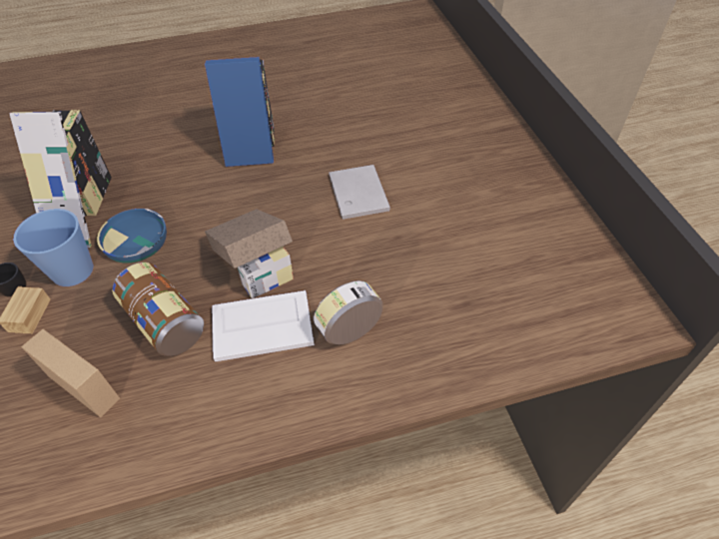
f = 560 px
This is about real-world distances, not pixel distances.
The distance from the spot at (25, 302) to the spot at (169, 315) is 224 mm.
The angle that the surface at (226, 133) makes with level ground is 77°.
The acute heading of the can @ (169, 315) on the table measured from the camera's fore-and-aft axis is 41°.
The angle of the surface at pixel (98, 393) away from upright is 0°.
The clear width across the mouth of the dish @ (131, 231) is 94 mm.
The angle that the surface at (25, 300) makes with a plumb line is 90°.
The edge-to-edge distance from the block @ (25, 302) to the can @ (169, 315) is 107 mm.
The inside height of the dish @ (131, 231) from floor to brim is 13 mm.
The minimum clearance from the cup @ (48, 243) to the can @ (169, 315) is 77 mm.
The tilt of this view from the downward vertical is 39°.
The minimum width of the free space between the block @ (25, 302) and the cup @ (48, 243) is 21 mm.
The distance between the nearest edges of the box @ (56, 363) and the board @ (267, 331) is 119 mm.
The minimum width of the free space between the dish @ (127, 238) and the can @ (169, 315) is 55 mm.
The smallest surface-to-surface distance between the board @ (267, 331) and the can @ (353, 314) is 15 mm.
